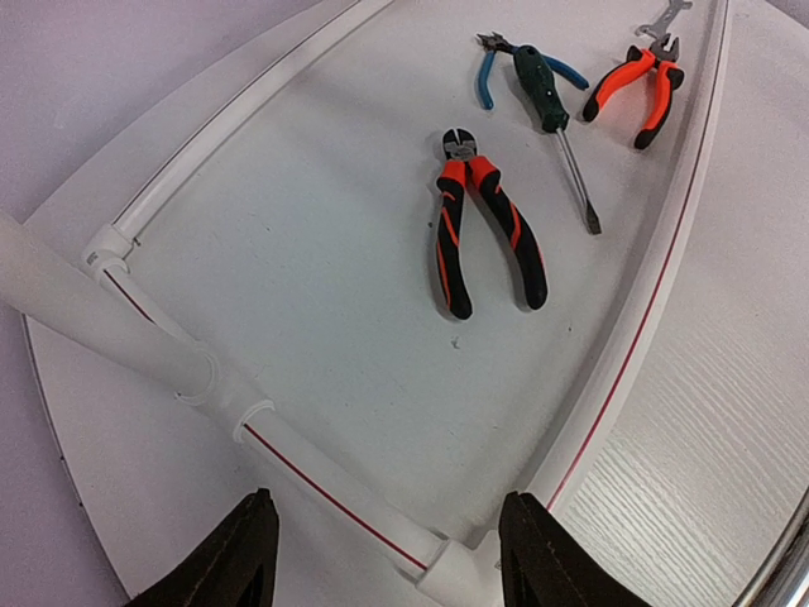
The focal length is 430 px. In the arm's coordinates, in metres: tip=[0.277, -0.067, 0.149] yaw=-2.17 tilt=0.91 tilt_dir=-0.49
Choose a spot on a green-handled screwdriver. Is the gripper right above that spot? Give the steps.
Green-handled screwdriver: pixel (550, 120)
Spot straight below the gripper: (429, 506)
Offset right in the image ≈ 0.110 m
Offset up in the image ≈ 0.274 m
Image right, in the arm's axes = (cos(yaw), sin(yaw)) = (cos(-2.17), sin(-2.17)) = (-0.564, -0.826)
Image up, in the arm's axes = (-sin(yaw), cos(yaw)) = (0.826, -0.564)
Move = offset right * image right + offset up * image up = 0.110 * (-0.564, -0.826) + 0.274 * (0.826, -0.564) = (0.164, -0.245) m
Goal = tip + move = (0.277, -0.067) + (0.164, -0.245) = (0.441, -0.312) m
Distance to move = sqrt(0.164^2 + (-0.245)^2) = 0.295 m
Lined up (within 0.02 m)? 0.295 >= 0.02, so no
